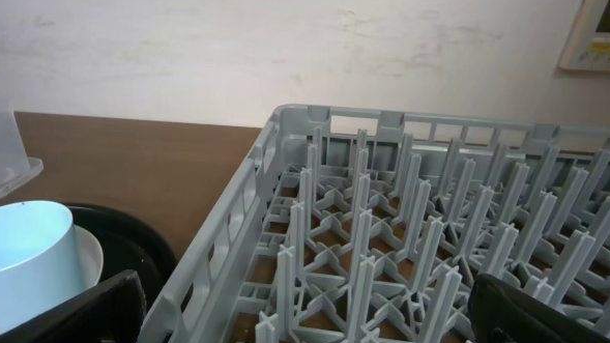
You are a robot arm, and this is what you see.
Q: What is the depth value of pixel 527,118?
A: 566 mm
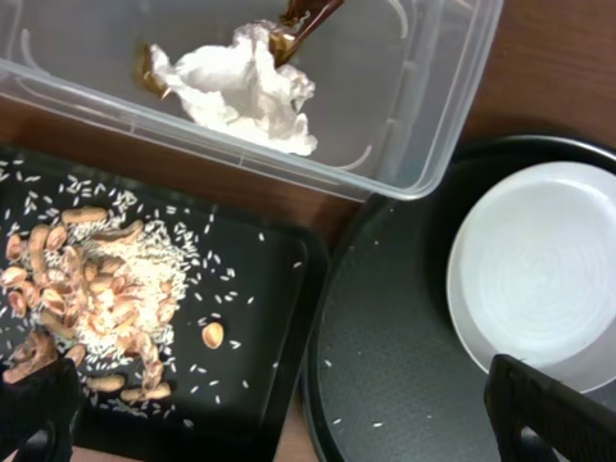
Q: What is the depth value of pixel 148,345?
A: 312 mm
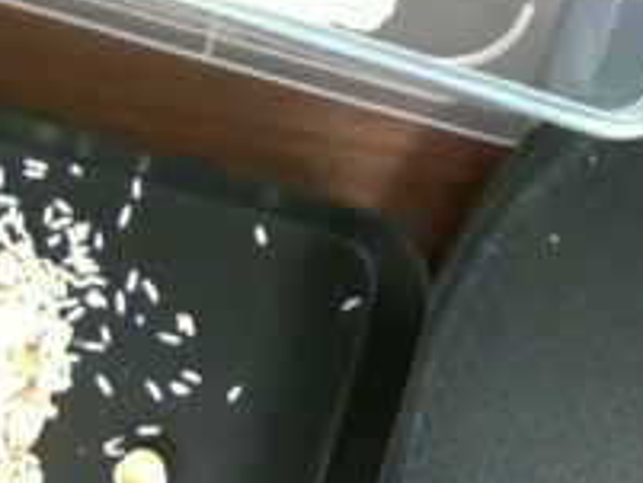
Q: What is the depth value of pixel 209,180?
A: 320 mm
